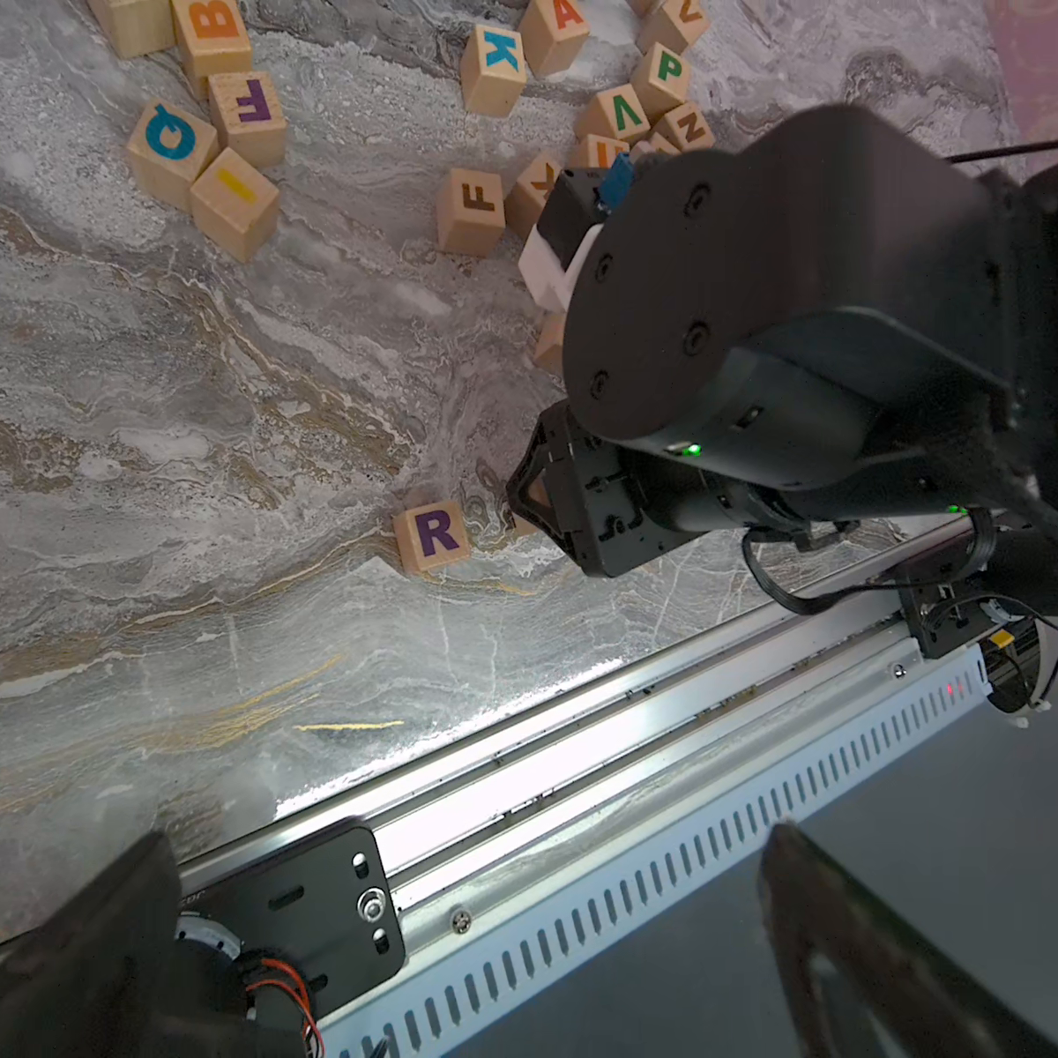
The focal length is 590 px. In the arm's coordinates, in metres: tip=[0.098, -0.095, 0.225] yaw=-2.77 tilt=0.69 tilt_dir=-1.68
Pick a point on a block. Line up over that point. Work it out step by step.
Block: pixel (234, 196)
Where the gripper would land: (318, 684)
Offset right in the image ≈ -0.048 m
Offset up in the image ≈ 0.216 m
Image right, in the arm's axes = (cos(yaw), sin(yaw)) = (cos(-2.77), sin(-2.77)) = (-0.932, -0.363)
Image up, in the arm's axes = (-sin(yaw), cos(yaw)) = (0.363, -0.932)
Move = offset right · image right + offset up · image up = -0.048 · (-0.932, -0.363) + 0.216 · (0.363, -0.932) = (0.123, -0.184) m
Goal = tip + move = (0.098, -0.095) + (0.123, -0.184) = (0.221, -0.279) m
Length of the move = √(0.123² + (-0.184)²) = 0.221 m
Lined up before moving (within 0.02 m)? 0.221 ≥ 0.02, so no
